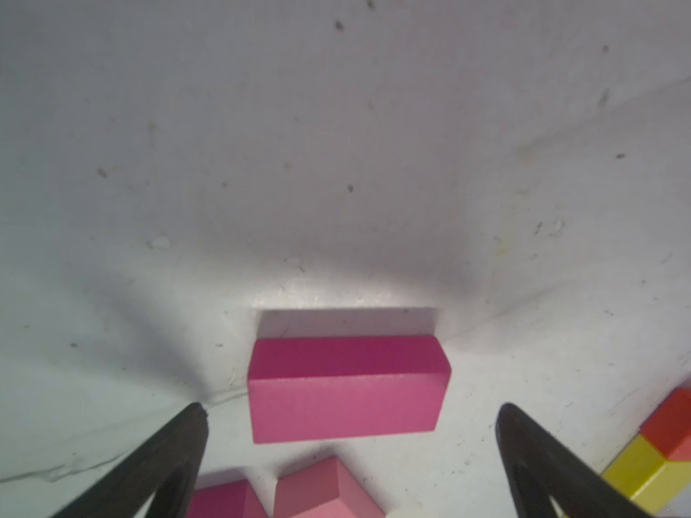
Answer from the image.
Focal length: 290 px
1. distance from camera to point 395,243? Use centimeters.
8.4 cm
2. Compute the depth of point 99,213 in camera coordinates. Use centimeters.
7.3 cm
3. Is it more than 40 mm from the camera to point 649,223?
yes
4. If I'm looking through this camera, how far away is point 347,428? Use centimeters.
9.4 cm
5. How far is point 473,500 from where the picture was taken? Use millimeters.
155 mm
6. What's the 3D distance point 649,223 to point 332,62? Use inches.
4.2 in
